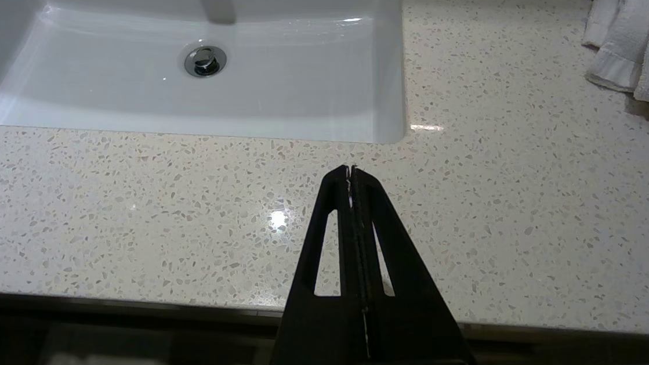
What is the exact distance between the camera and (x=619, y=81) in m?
0.263

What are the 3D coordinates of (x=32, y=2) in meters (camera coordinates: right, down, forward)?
(-0.383, -0.236, 0.489)

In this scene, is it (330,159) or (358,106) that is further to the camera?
(358,106)

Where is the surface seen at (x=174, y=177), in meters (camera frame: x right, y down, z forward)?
(-0.100, -0.003, 0.248)

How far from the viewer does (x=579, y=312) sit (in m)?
0.190

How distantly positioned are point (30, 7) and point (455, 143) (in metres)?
0.567

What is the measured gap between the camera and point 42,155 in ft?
0.873

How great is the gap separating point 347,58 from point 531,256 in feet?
1.102

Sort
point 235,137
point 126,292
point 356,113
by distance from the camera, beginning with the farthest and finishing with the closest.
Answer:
point 356,113 → point 235,137 → point 126,292

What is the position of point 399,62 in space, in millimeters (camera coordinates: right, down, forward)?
(59, -95, 299)

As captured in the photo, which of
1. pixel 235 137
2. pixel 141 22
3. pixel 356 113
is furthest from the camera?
pixel 141 22

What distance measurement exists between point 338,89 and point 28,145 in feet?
0.995

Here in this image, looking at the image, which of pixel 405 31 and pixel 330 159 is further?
pixel 405 31

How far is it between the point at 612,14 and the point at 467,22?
0.105 m

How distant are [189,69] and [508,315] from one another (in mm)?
460

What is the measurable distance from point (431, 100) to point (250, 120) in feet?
0.797

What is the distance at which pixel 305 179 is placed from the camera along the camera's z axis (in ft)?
0.785

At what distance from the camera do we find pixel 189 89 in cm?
47.6

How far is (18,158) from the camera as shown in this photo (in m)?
0.266

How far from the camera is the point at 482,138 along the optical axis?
24.8cm

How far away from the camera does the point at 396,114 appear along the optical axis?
0.286 metres

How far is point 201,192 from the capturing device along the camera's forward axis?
0.793 ft
